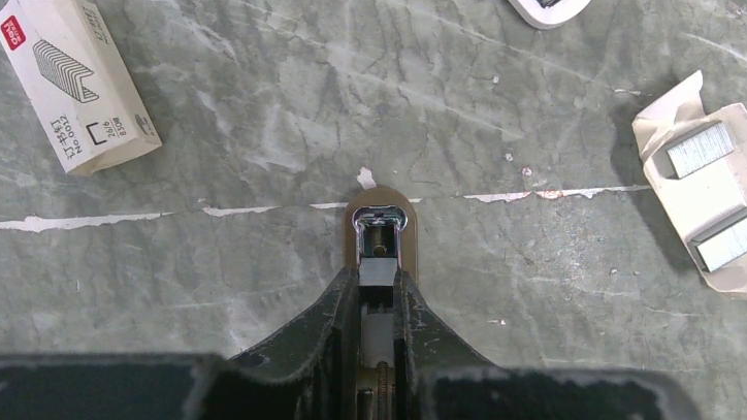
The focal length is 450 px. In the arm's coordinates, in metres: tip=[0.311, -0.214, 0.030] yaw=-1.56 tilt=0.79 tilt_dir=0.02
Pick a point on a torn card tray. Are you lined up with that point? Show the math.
Torn card tray: at (737, 183)
Spot straight below the gripper: (382, 264)
Gap right in the image ≈ 0.133 m
Gap up in the image ≈ 0.034 m
Image right, in the arm's axes = (cos(yaw), sin(yaw)) = (cos(-1.56), sin(-1.56)) = (0.011, -1.000)
Image up, in the arm's axes = (-sin(yaw), cos(yaw)) = (1.000, 0.011)
Move = gap right × image right + gap up × image up = 0.133 × (0.011, -1.000) + 0.034 × (1.000, 0.011) = (0.035, -0.133) m
Goal = tip + move = (0.311, -0.214) + (0.035, -0.133) = (0.346, -0.347) m
Length of the move = √(0.035² + (-0.133)²) = 0.138 m
Lined up (within 0.02 m)? 0.138 ≥ 0.02, so no
